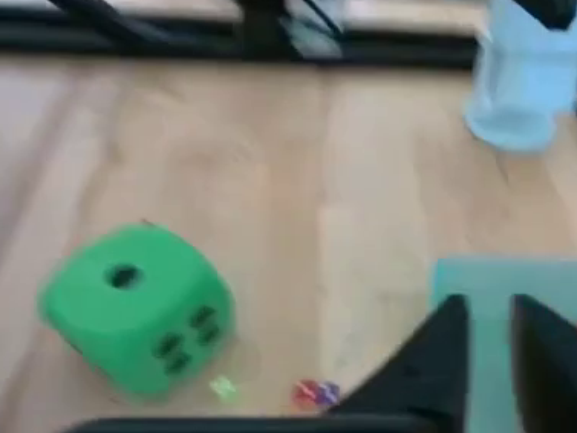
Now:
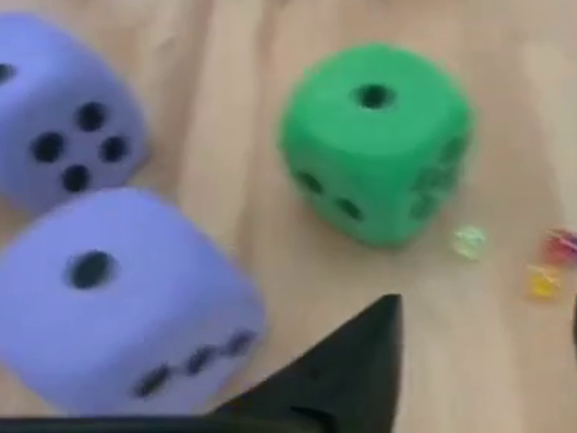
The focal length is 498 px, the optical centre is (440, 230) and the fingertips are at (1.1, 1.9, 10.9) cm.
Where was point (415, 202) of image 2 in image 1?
[168, 361]
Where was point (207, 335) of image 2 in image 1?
out of view
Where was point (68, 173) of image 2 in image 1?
out of view
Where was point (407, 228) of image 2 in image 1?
[166, 382]
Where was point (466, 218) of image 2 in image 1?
[230, 367]
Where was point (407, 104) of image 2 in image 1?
[152, 282]
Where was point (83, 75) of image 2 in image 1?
out of view
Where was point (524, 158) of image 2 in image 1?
[299, 309]
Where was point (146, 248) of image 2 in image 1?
out of view
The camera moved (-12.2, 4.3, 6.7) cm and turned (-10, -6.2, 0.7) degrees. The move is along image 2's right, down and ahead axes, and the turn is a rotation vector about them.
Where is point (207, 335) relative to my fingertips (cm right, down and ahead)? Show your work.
In image 1: out of view, so can't triangulate
Depth by eye ~ 20.9 cm
Right of the camera ~ -9.9 cm
Down from the camera ~ 4.5 cm
From the fingertips = (right, down, depth) - fingertips = (-9.9, 4.5, 20.9) - (1.1, 1.9, 10.9) = (-11.0, 2.6, 10.0) cm
Would closing now pinch that exact spot? no
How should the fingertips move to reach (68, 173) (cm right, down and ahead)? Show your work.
In image 1: out of view, so can't triangulate
Depth by eye ~ 26.1 cm
Right of the camera ~ -19.8 cm
Down from the camera ~ -3.0 cm
From the fingertips = (right, down, depth) - fingertips = (-19.8, -3.0, 26.1) - (1.1, 1.9, 10.9) = (-20.9, -4.9, 15.2) cm
Would closing now pinch that exact spot? no
